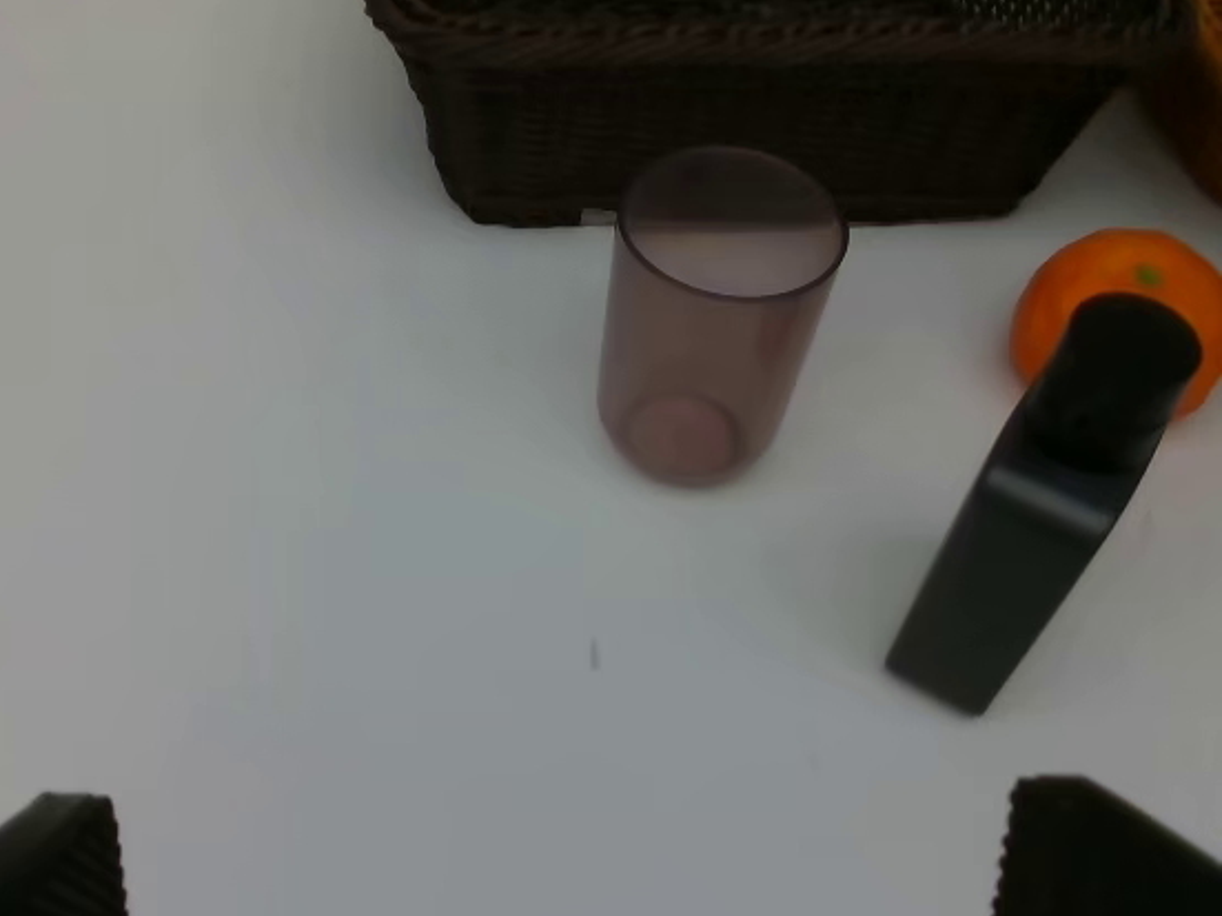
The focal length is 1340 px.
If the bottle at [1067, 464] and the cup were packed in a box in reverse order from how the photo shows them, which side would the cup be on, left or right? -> Right.
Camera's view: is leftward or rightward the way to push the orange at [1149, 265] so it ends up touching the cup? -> Leftward.
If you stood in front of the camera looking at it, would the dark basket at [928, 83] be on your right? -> No.
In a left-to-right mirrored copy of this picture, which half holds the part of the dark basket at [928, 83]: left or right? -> Left.
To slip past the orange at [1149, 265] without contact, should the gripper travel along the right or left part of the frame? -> Left.
